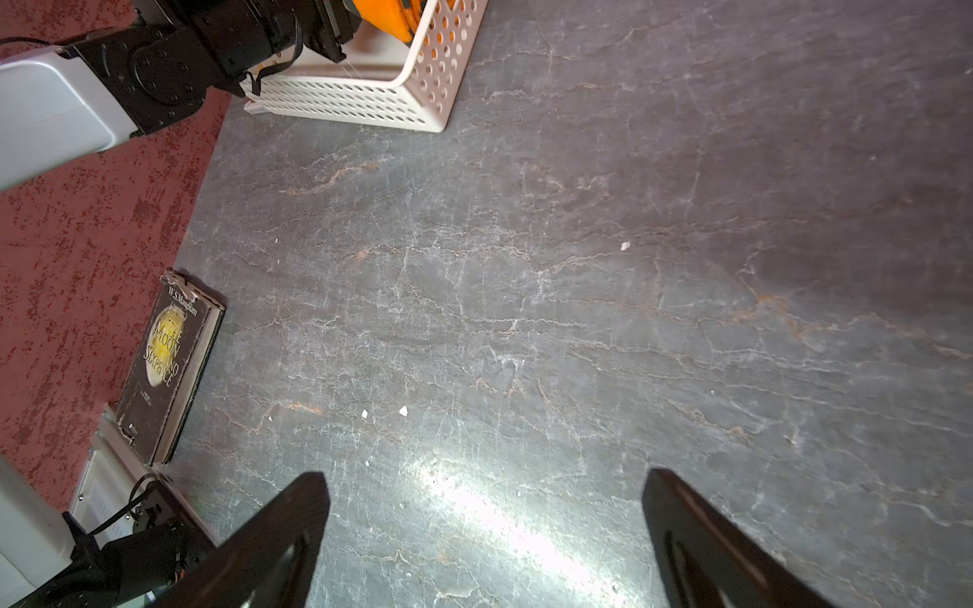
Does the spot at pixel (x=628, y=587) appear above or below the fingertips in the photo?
below

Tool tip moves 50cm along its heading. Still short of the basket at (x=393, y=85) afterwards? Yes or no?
no

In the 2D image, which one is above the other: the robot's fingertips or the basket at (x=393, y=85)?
the basket at (x=393, y=85)

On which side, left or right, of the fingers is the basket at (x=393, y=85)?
left

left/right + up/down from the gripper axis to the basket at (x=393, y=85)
7.7cm to the left and 11.1cm up

